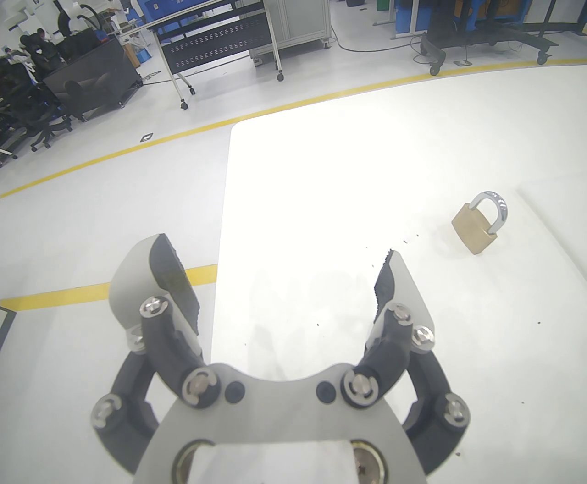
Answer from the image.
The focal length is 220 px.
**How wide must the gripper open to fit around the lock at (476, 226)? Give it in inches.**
2 in

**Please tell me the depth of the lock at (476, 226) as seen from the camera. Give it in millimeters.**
214 mm

